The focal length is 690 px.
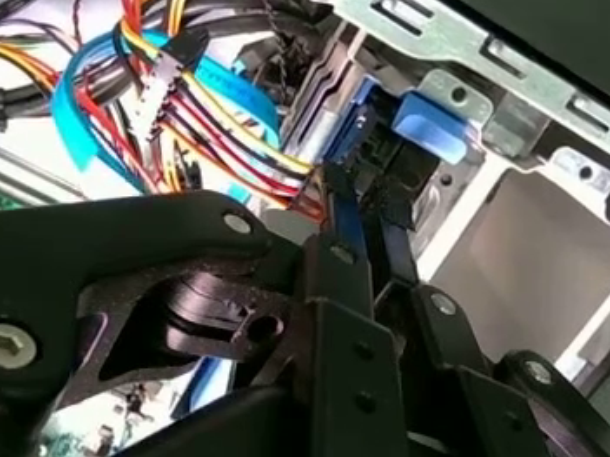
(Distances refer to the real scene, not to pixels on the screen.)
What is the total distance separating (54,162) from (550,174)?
0.744ft

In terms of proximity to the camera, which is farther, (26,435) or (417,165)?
(417,165)

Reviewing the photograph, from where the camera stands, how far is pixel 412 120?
15.3cm

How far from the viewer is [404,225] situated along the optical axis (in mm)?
153

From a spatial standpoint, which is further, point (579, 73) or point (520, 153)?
point (520, 153)

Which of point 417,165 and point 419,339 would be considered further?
point 417,165

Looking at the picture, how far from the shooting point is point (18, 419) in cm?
6.6

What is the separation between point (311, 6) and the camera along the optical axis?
238 millimetres

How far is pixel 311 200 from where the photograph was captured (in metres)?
0.157

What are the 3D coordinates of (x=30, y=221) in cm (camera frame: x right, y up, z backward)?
(-3.5, 0.1, -8.8)

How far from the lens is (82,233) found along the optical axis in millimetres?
91

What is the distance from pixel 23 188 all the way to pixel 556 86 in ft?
0.819

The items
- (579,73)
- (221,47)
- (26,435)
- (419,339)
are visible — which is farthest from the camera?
(221,47)

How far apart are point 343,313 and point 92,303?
0.035 meters

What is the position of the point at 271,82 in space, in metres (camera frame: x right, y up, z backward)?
(-0.013, 0.059, -0.281)

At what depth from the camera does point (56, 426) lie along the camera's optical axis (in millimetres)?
351

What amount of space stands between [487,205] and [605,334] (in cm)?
15.1

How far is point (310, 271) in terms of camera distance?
0.115m

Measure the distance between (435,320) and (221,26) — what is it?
0.482ft

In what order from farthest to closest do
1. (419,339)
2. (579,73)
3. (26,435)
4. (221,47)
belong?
1. (221,47)
2. (579,73)
3. (419,339)
4. (26,435)

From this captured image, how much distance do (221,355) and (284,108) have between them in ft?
0.532

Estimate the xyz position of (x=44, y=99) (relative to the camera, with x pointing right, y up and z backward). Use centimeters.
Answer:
(-9.6, 4.7, -25.4)

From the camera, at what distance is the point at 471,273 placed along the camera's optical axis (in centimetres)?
29.3
